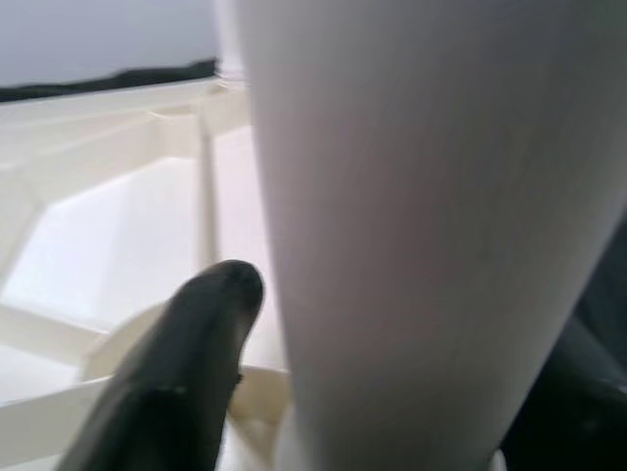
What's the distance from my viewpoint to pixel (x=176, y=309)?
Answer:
I'd say 71 millimeters.
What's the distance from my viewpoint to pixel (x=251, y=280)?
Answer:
I'd say 80 millimeters.
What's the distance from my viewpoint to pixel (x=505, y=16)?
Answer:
I'd say 33 millimeters.
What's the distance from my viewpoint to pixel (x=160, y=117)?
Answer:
I'd say 291 millimeters.
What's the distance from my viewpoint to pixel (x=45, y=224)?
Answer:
I'd say 237 millimeters.
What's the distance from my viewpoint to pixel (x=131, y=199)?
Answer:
I'd say 252 millimeters.
